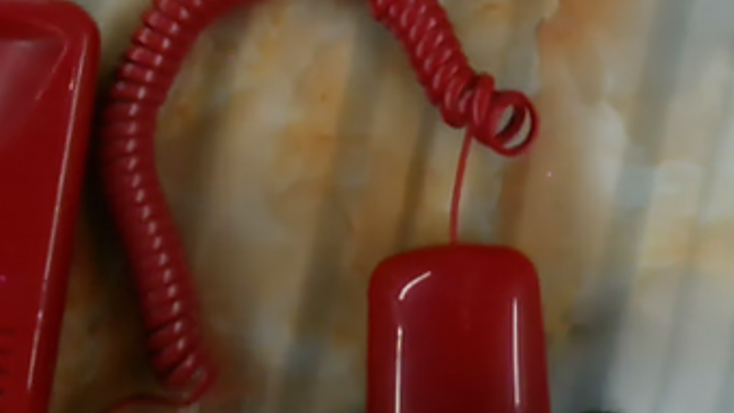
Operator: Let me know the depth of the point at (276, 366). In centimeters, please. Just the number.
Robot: 27.7
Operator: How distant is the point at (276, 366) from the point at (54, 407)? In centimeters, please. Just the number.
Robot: 6.1
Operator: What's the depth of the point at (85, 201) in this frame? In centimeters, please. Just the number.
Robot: 27.6
